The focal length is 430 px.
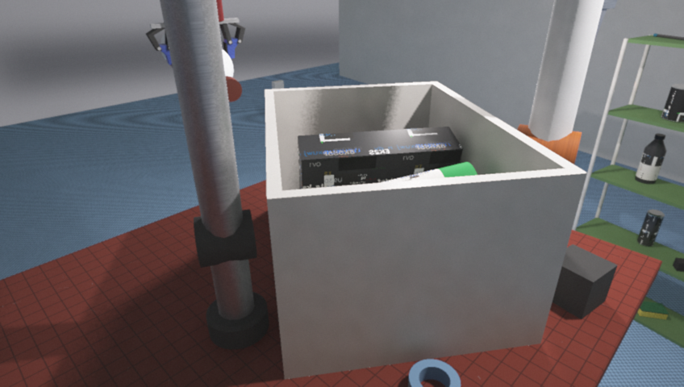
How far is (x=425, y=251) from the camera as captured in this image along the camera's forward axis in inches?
16.46

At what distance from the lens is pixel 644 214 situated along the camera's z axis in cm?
232.1

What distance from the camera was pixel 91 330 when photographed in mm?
531

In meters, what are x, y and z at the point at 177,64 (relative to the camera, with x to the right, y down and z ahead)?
(-0.133, -0.104, 0.347)

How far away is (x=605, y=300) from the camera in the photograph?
57.0 cm

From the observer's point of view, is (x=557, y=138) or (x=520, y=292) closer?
(x=520, y=292)

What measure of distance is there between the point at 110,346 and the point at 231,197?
256 millimetres

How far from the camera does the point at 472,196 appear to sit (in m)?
0.398

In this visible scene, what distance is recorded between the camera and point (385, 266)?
0.418 meters

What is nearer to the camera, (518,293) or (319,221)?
(319,221)

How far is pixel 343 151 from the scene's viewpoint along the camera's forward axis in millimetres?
596

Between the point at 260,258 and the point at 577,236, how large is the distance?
0.518 m

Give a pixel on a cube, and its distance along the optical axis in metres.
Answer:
[583, 281], 0.525 metres

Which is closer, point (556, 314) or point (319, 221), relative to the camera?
point (319, 221)

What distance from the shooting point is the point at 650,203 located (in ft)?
7.958

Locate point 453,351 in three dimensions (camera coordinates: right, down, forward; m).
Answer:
(0.127, 0.180, 0.489)

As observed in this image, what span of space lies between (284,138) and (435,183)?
1.350ft

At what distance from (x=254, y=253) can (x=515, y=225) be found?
26.8cm
